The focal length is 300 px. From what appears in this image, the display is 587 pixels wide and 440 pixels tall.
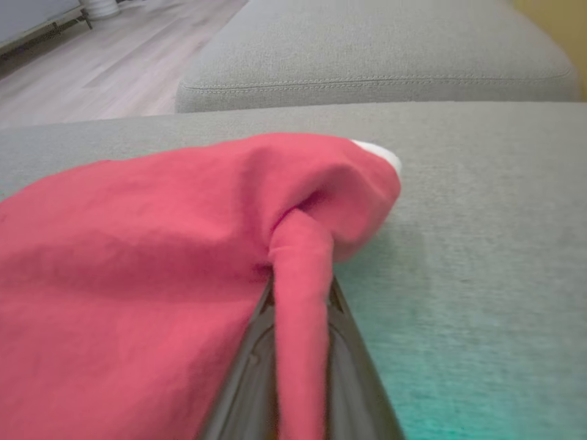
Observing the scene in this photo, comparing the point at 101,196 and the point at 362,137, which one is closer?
the point at 101,196

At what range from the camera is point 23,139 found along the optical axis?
267mm

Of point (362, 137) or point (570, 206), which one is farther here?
point (362, 137)

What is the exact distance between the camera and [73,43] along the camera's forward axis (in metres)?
2.130

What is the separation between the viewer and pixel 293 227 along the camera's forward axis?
8.8 centimetres

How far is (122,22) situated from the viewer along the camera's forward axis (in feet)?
7.881

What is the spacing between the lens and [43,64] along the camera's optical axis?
1866 mm

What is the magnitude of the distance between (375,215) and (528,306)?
0.223 feet

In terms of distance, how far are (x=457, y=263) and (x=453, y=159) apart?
8.1cm

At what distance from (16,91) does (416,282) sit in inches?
86.17

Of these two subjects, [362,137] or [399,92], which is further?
[399,92]

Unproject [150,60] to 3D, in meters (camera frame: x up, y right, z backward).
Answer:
(0.825, -0.741, -1.625)

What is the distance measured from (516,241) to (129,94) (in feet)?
5.068

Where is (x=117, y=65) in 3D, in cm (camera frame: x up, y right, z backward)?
(81.1, -92.5, -164.1)

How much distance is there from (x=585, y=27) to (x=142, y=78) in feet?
5.162

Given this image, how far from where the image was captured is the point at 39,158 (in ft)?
0.749

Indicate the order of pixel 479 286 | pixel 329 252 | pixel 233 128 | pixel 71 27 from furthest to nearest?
pixel 71 27 → pixel 233 128 → pixel 479 286 → pixel 329 252

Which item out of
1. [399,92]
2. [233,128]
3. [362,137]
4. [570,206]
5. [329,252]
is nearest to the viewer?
[329,252]

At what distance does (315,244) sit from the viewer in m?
0.084

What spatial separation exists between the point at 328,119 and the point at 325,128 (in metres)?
0.016

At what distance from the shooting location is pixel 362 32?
0.420 meters

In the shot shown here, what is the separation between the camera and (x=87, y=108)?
50.78 inches

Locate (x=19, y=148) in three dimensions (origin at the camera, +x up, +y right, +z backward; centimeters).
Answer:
(6.0, -22.7, -25.0)
